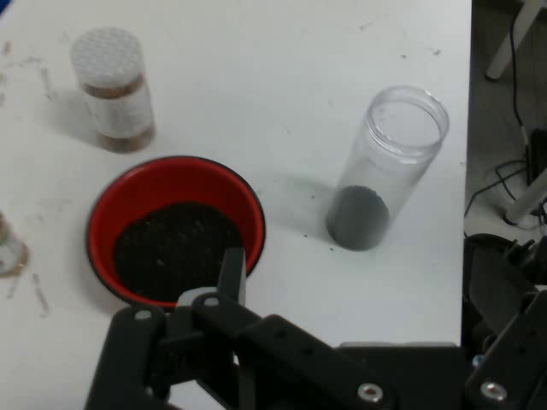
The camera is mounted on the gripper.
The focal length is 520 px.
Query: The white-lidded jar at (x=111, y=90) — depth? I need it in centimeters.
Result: 48.2
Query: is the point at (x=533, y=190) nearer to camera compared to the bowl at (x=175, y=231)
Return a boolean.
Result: false
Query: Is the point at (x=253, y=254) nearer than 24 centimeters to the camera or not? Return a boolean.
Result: false
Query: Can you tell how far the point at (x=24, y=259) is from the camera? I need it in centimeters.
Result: 48.5
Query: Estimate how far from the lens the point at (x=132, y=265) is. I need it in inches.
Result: 18.2
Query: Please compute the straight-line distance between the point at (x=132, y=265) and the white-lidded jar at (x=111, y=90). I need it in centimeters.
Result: 16.3
